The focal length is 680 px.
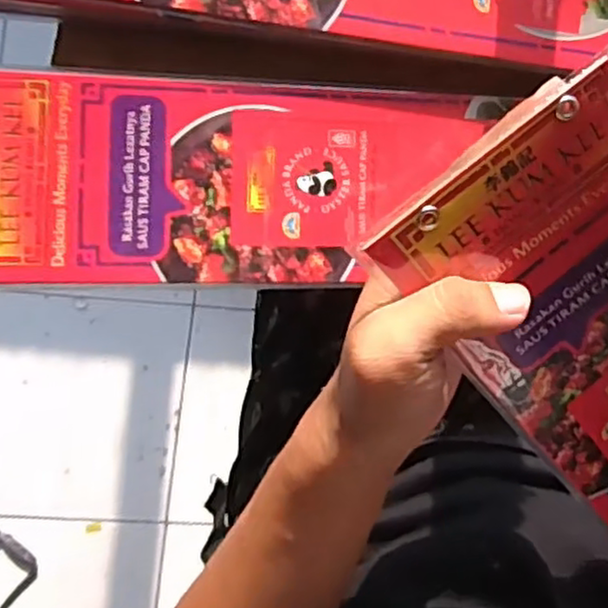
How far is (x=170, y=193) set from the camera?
0.384 meters

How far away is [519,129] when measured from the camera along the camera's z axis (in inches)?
8.57

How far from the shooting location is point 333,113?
373 millimetres

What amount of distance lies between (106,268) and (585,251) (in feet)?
0.819

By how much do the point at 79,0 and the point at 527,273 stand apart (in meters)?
0.267

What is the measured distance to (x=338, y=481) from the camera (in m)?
0.290

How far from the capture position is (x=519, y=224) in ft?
0.782

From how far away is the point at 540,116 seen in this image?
0.216 metres

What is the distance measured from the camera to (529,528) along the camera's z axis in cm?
39.3

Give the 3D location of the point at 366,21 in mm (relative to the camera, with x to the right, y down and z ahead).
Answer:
(34, -152, 349)

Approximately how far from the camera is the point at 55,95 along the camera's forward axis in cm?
37.8

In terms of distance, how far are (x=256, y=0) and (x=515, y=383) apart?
9.15 inches

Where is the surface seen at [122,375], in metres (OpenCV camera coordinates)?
(-0.254, 0.094, 1.152)

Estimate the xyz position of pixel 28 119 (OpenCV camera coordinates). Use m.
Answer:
(-0.135, -0.099, 0.381)

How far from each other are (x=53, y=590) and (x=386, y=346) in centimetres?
110.2

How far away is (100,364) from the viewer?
1.156 m
